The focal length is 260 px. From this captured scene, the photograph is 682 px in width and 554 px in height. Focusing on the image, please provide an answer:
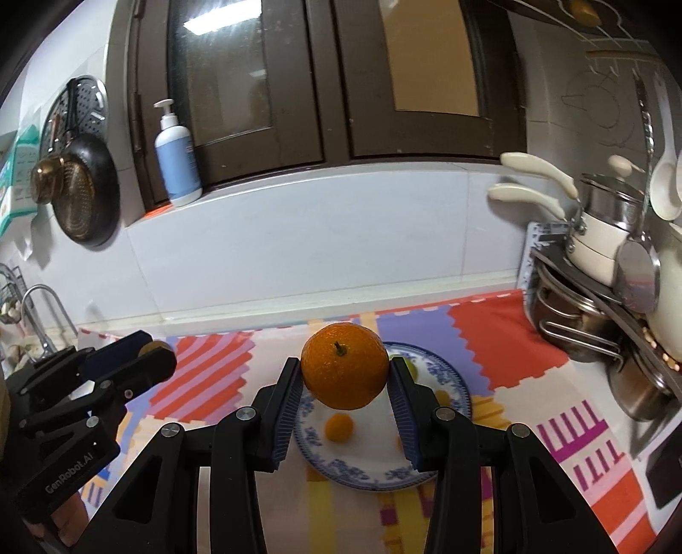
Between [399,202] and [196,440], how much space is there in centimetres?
37.2

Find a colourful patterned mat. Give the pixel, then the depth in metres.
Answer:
(489,341), 0.370 metres

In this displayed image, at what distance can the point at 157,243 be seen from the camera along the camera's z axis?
0.363m

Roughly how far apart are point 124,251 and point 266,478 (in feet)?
1.481

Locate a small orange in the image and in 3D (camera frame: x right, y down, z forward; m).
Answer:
(339, 428), at (-0.006, 0.146, 0.259)

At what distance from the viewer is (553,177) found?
25.4 cm

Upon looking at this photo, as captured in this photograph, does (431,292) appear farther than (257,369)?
Yes

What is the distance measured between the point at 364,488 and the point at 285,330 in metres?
0.291

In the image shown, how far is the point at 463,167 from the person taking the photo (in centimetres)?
35.4

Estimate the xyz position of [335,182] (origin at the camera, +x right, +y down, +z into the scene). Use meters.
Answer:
(-0.012, -0.155, 0.343)

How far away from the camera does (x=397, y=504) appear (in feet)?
0.642

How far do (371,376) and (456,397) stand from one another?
0.242 meters

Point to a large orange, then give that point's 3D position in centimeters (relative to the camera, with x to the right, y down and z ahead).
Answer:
(344, 371), at (0.0, 3.1, 10.0)

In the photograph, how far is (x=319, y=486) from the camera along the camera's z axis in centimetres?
22.1

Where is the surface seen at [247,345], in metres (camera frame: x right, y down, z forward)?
(-0.169, 0.091, 0.427)

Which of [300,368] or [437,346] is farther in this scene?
[437,346]

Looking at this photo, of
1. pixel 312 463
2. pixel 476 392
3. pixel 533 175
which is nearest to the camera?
pixel 312 463

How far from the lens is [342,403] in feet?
0.340

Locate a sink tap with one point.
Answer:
(38, 287)

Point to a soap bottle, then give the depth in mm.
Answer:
(177, 155), 302 mm

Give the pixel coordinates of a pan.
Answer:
[83, 195]

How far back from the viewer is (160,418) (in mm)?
293

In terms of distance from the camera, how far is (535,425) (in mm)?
233
